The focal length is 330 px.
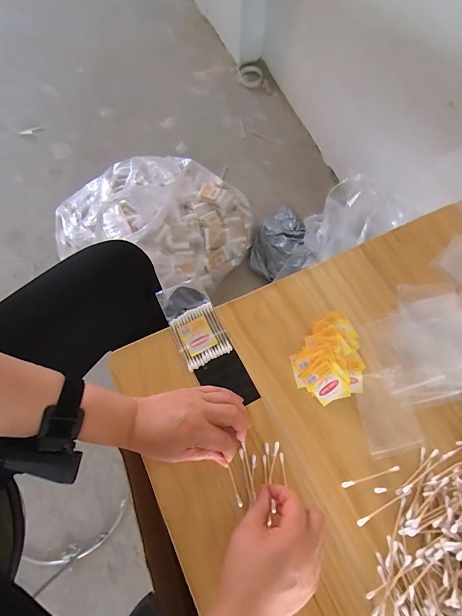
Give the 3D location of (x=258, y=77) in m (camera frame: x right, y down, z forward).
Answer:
(0.109, -0.906, 1.288)

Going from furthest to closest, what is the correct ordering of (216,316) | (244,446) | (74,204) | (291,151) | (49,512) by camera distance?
1. (291,151)
2. (74,204)
3. (49,512)
4. (216,316)
5. (244,446)

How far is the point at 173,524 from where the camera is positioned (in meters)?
0.37

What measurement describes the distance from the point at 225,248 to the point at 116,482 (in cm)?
68.0

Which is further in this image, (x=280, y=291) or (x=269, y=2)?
(x=269, y=2)

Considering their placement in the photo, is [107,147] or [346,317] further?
[107,147]

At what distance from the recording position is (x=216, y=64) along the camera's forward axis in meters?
1.34

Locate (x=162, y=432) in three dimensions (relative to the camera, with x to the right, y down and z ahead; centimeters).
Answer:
(-7.2, 13.2, 34.6)

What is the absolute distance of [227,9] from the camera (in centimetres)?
133.8

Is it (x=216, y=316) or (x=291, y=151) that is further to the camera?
(x=291, y=151)

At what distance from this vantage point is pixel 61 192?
1.12 metres

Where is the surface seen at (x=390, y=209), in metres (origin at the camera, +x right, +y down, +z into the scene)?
(0.348, -0.215, 0.716)

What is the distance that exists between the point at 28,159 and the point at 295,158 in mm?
957

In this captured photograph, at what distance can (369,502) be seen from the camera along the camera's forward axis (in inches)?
15.08

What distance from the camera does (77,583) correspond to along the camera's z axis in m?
0.78

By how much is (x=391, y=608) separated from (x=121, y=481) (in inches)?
26.17

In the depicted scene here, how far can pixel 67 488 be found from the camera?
829 millimetres

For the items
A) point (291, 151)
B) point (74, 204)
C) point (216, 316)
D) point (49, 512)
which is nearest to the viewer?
point (216, 316)

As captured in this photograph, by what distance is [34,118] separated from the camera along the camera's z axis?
1.22m

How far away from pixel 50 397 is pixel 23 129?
1255 millimetres

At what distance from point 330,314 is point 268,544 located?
27.4 cm

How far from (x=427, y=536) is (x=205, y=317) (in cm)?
35.9

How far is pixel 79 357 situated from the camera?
1.656 feet
